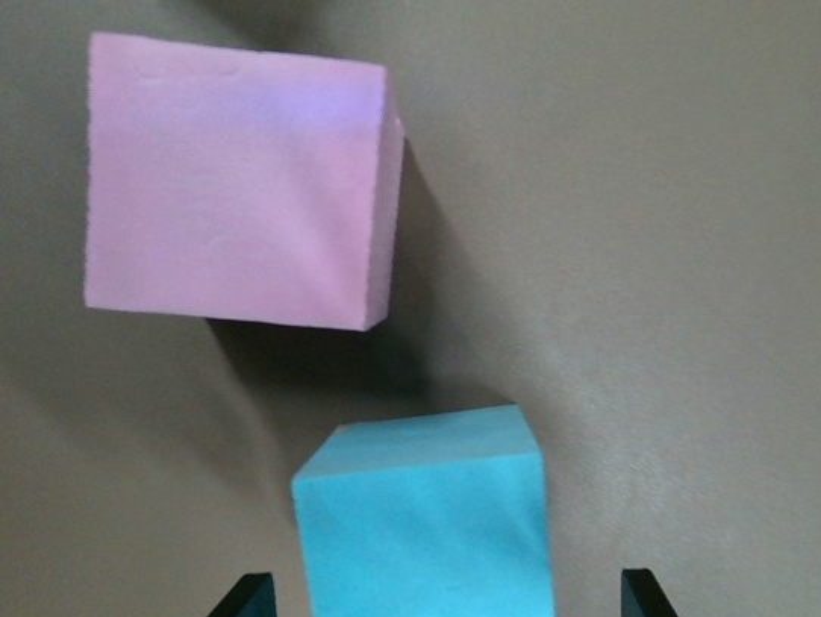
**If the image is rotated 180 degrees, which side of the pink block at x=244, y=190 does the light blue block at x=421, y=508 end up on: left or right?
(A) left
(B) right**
A

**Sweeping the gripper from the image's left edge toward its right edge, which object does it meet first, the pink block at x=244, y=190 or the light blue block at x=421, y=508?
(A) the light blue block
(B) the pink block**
B

